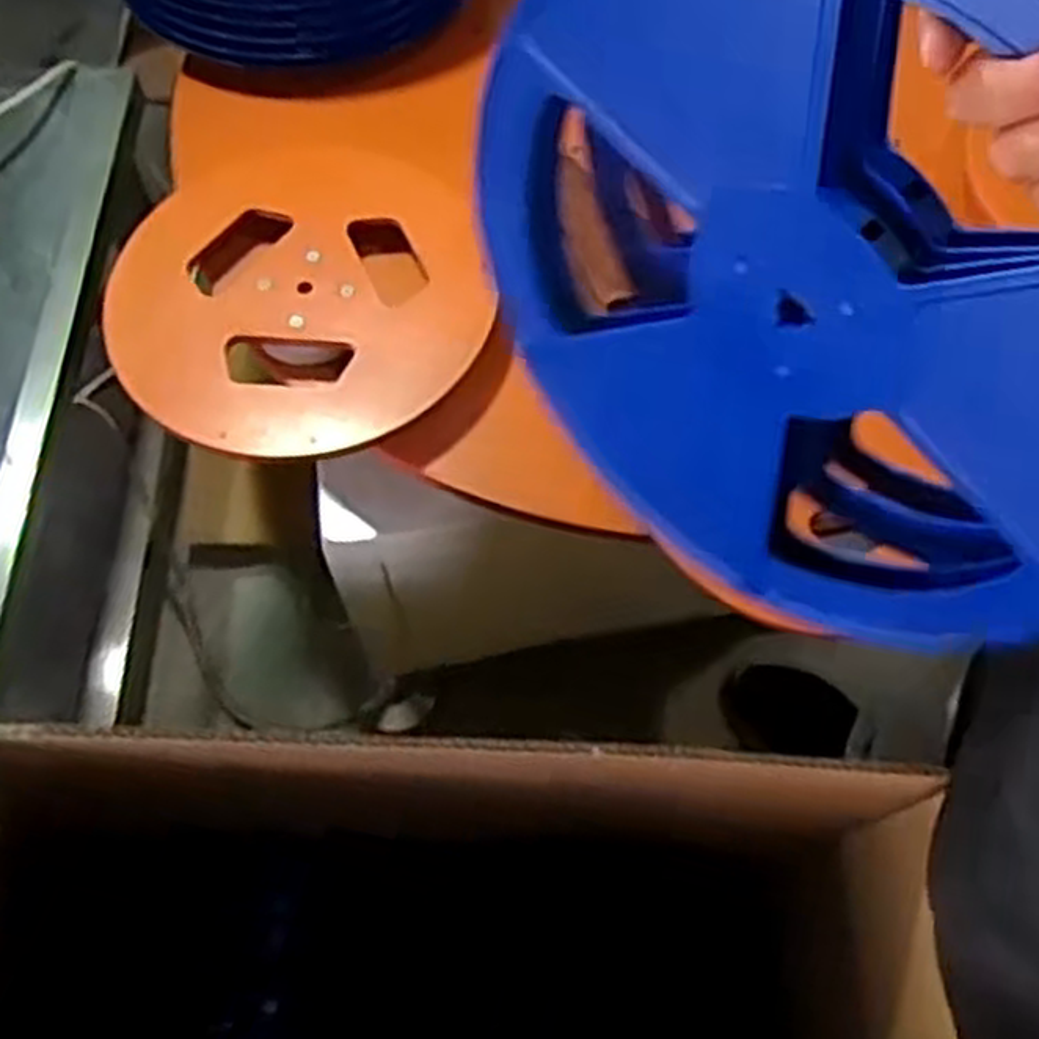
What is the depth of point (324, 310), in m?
0.824
